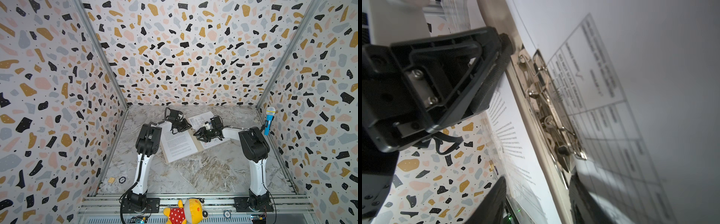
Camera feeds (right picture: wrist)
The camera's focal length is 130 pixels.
Q: Looking at this frame, how far are the fingertips from the metal clip at x=545, y=108 in centimetres?
A: 5.3cm
